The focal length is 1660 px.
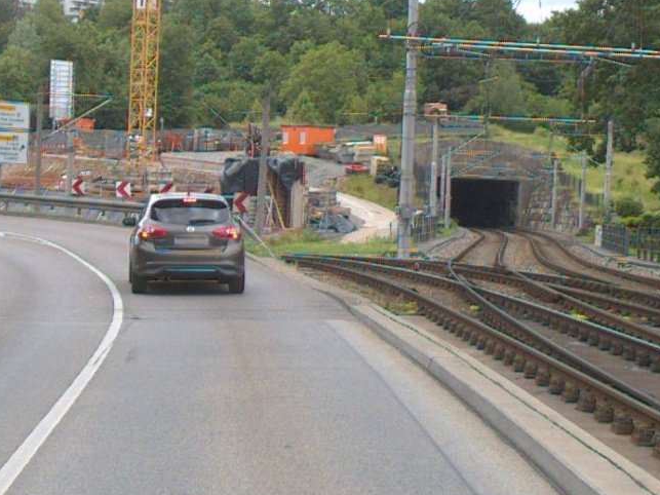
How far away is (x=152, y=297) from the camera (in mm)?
24601

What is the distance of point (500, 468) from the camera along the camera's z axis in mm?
9540

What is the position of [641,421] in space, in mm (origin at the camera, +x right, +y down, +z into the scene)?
(2172, 1156, 11695)

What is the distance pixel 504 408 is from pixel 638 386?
3394 mm

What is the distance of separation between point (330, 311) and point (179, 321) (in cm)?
266

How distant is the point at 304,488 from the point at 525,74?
42.8 meters

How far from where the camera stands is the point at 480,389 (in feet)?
41.2

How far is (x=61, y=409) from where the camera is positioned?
11.8m

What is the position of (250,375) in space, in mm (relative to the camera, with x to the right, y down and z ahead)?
(-689, 1051, 14373)

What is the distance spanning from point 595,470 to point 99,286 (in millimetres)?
19217

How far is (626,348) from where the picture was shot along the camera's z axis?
18.4 meters

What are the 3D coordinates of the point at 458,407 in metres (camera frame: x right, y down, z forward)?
(0.95, 1.13, 12.39)

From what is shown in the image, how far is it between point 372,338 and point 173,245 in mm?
7107

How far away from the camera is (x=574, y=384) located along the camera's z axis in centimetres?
1384

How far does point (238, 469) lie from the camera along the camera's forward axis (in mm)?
9319

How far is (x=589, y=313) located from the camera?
2376 centimetres

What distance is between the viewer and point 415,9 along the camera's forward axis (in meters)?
56.9
